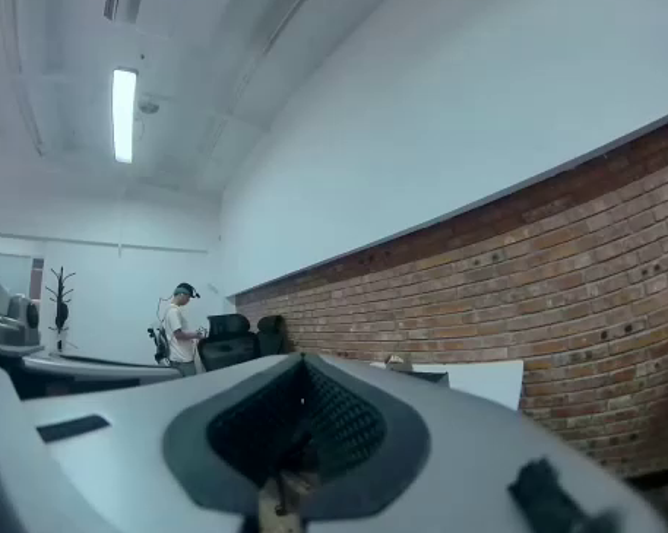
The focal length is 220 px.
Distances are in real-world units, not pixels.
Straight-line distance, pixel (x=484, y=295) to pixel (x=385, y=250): 0.6 metres.
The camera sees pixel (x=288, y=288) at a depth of 2.1 metres.
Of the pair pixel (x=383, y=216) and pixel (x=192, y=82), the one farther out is pixel (x=192, y=82).
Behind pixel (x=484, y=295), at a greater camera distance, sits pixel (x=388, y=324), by 0.4 metres.
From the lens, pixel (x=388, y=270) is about 1.3 metres away.
